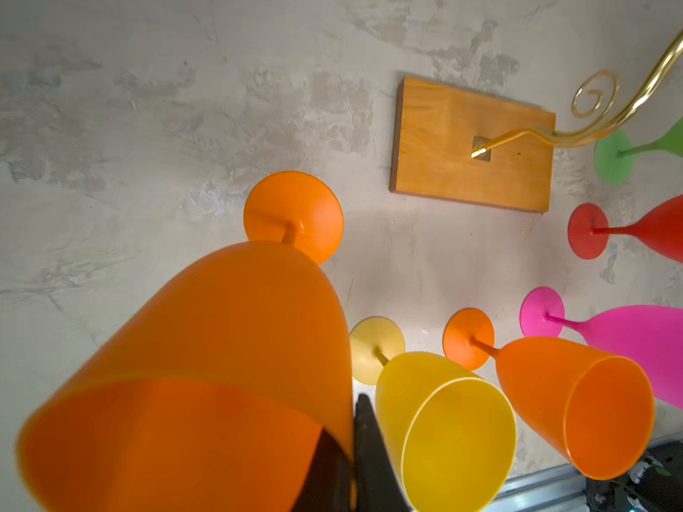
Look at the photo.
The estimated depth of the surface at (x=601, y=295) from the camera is 412 millimetres.
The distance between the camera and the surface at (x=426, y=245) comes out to 350 millimetres.
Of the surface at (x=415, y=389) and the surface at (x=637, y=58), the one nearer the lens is the surface at (x=415, y=389).
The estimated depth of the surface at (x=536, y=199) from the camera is 356 millimetres.
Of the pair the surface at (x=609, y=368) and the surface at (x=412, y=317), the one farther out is the surface at (x=412, y=317).
